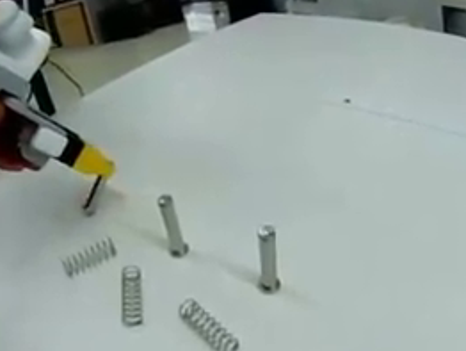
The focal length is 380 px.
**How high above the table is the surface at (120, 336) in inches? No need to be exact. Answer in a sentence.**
It's 0 in up.

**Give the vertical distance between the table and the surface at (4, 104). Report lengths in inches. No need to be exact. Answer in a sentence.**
It's 6 in up.

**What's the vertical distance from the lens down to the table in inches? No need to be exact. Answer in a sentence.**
The camera is at 9 in.

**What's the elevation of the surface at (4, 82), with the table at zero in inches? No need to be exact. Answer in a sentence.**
It's 7 in up.

